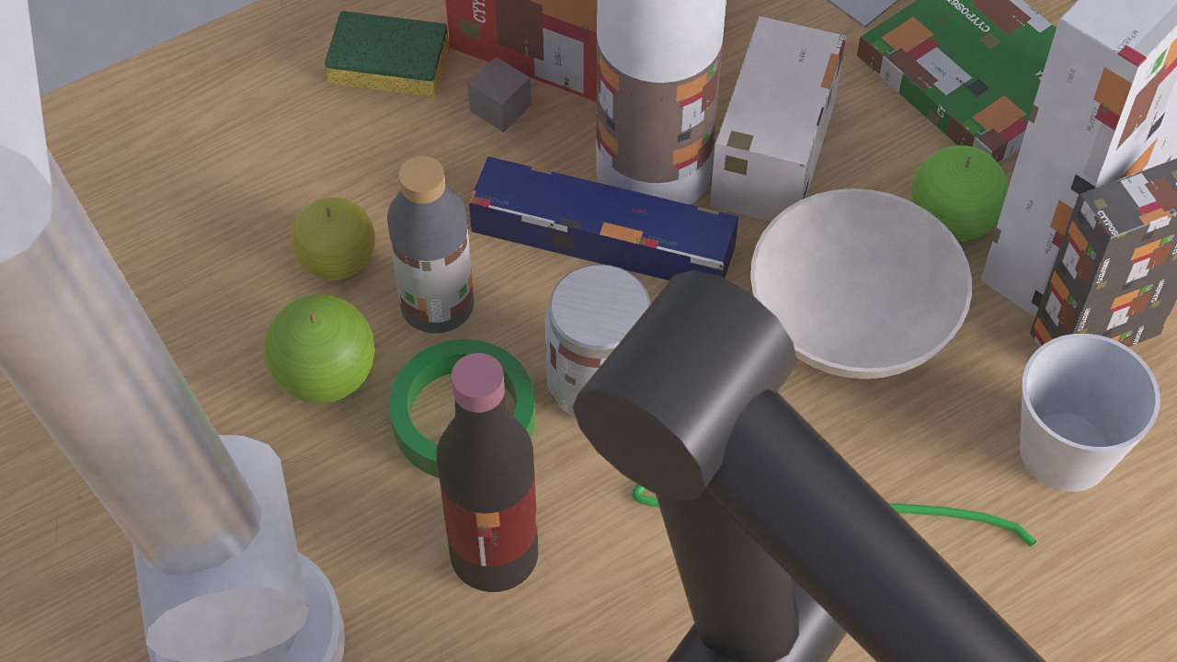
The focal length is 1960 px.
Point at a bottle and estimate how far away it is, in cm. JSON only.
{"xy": [487, 482], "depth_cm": 118.4}
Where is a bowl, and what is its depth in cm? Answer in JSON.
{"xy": [862, 281], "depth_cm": 143.6}
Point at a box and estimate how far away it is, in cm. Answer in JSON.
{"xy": [1115, 262], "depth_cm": 128.7}
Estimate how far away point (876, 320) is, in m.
1.418
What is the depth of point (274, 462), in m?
1.181
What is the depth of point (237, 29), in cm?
157.2
